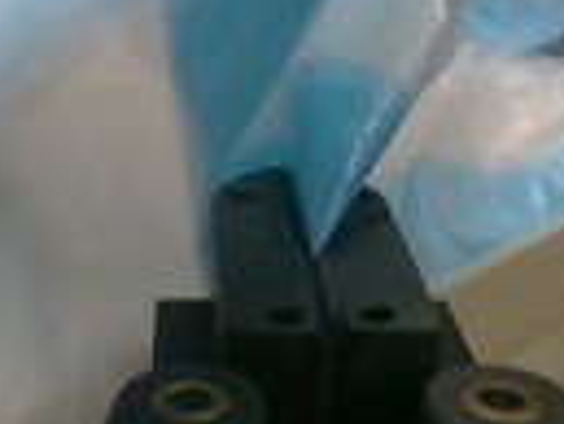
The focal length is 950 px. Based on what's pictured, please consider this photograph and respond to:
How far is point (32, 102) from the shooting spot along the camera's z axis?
0.144 meters

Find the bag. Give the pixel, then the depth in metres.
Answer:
(72,111), 0.143 metres

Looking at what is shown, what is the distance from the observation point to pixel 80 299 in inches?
4.73

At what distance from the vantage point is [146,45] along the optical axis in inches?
5.92

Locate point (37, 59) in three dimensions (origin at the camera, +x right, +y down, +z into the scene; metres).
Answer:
(-0.039, -0.025, 0.149)

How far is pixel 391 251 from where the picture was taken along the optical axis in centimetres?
9.6

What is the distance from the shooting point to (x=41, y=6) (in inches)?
6.11

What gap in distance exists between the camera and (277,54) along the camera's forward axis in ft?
0.485

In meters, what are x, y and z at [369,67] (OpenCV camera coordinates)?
(0.013, -0.022, 0.147)

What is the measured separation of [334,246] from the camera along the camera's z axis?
97 millimetres

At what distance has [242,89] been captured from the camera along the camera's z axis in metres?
0.144

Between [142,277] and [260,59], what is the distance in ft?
0.141
